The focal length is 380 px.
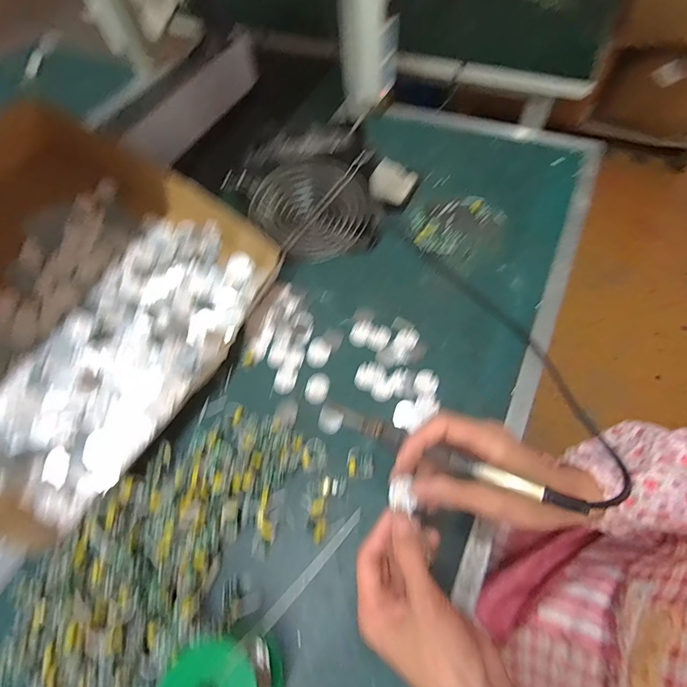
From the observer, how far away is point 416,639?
230 millimetres

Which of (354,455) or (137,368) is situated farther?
(137,368)

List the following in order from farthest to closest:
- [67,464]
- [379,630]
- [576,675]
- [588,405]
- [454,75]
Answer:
1. [588,405]
2. [454,75]
3. [67,464]
4. [576,675]
5. [379,630]

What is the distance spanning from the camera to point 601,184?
1.475 m

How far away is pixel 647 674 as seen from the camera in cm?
23.2

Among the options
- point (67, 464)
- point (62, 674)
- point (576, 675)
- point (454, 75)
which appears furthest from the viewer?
point (454, 75)

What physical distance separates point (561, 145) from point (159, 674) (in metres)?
0.787

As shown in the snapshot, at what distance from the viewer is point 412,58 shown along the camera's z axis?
702 mm

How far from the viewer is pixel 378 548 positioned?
0.277 metres

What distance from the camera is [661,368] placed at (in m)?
1.175

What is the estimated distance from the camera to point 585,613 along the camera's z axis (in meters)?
0.331

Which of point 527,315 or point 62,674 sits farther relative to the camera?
point 527,315

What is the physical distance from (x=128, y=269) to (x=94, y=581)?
12.68 inches

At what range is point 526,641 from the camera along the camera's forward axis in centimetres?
35.1

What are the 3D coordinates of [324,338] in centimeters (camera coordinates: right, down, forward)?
(-2.3, -0.6, 44.4)

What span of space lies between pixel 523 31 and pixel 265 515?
1071mm

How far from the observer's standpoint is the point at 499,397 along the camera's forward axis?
40.1cm

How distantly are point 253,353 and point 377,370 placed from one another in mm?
144

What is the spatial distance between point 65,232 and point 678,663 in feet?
2.154

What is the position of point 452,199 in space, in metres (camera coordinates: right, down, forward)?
(0.157, -0.208, 0.541)

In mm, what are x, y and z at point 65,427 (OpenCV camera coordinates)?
(-285, 86, 384)

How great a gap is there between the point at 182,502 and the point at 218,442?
0.233ft

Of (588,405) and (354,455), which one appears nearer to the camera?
(354,455)
